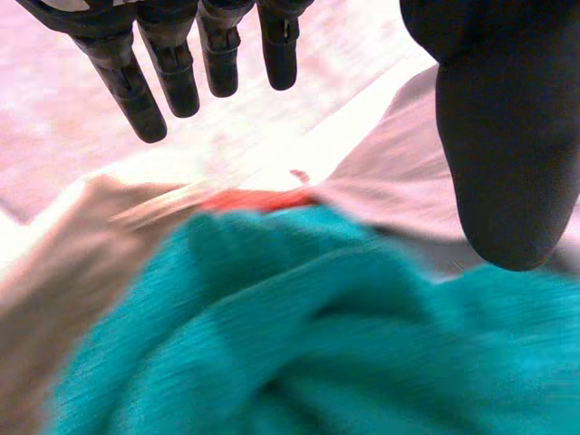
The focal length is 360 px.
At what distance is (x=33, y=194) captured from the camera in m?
0.598

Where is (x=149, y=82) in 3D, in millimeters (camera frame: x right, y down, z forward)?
(-241, -236, 606)

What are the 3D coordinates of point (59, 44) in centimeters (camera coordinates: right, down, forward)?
(-36.1, -27.5, 55.0)

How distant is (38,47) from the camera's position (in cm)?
54.3

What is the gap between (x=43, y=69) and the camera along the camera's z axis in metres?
0.553

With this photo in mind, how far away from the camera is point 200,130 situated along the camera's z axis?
0.660 metres

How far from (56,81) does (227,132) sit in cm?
28.3

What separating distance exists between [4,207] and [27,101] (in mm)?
182

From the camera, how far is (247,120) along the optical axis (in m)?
0.683

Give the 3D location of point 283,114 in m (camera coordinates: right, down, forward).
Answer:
(-0.015, -0.210, 0.704)

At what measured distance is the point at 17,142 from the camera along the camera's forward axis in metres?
0.569

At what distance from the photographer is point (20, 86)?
0.549 meters

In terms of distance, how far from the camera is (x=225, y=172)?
2.291ft

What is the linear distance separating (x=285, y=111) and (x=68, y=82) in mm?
373

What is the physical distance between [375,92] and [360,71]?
80mm

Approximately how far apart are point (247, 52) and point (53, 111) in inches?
13.50

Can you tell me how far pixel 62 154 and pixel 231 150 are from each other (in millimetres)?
288

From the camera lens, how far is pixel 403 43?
748 millimetres
